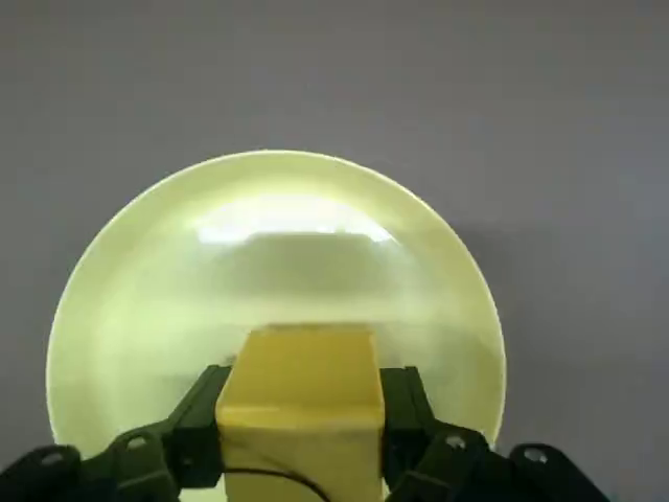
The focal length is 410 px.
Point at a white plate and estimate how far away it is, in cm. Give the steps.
Position in the image: (247, 241)
Edges: (57, 307), (488, 292)
Span in the image = sqrt((488 - 57)^2 + (307 - 292)^2) = 431 px
True span ≈ 17.2 cm
Depth = focal length * true span / span in the image = 410 * 17.2 / 431 = 16.4 cm
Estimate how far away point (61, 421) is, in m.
0.16
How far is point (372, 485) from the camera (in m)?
0.11
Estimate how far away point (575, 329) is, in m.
0.19
